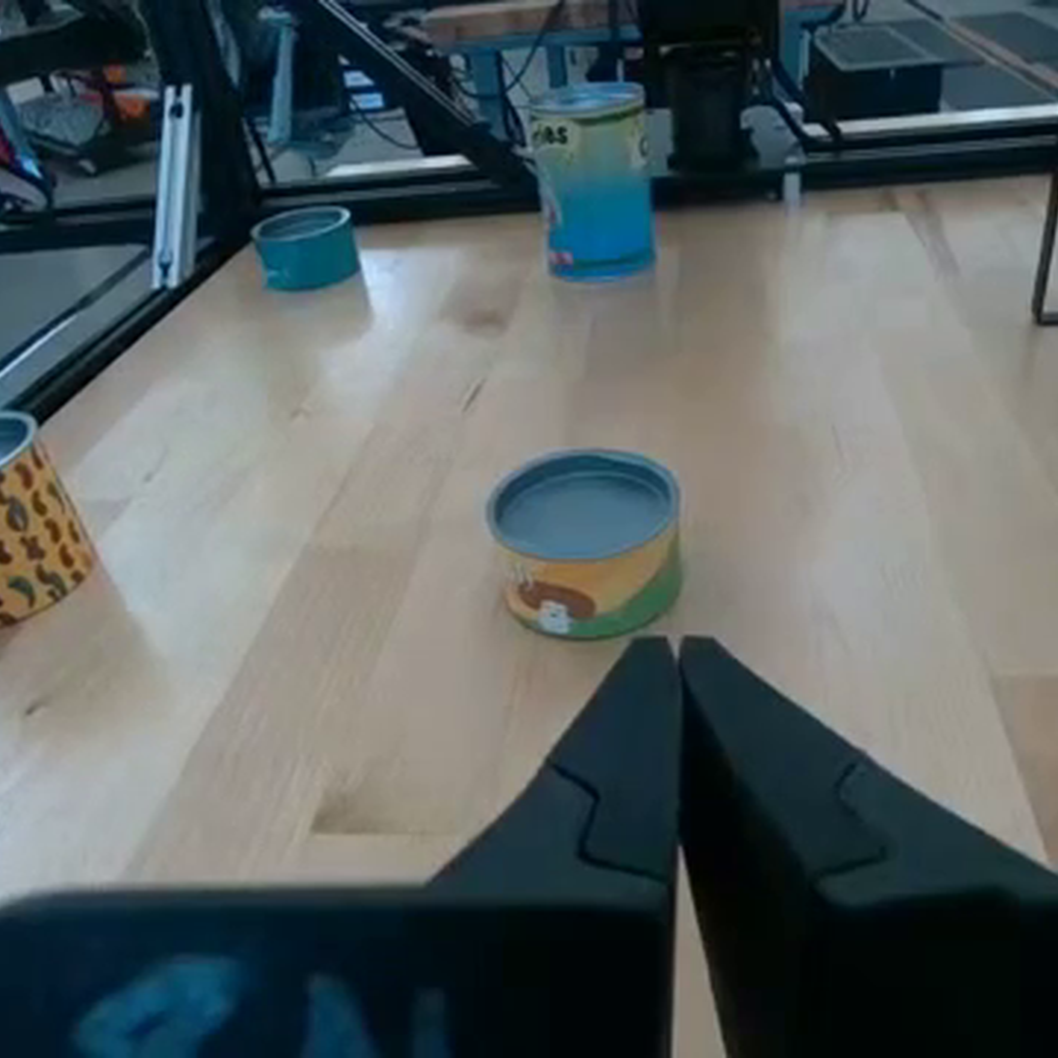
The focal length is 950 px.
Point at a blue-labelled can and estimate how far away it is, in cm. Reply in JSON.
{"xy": [586, 116], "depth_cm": 51.9}
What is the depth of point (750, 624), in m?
0.308
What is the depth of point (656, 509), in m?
0.317
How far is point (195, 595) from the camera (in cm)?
35.3
